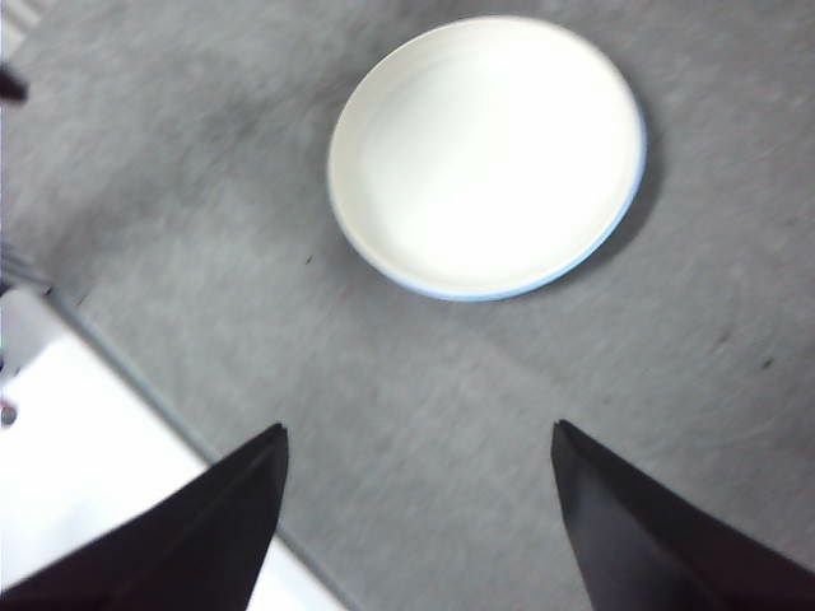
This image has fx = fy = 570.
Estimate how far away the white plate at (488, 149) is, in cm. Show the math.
True span ≈ 20.0 cm
Opposite edges: (377, 266), (595, 47)
Span in pixels = √((595 - 377)² + (266 - 47)²) = 309 px
Depth = focal length · true span / span in pixels = 570 · 20.0 / 309 = 36.9 cm
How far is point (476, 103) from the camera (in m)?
0.42
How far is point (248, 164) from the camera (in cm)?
47.5
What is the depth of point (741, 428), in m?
0.30
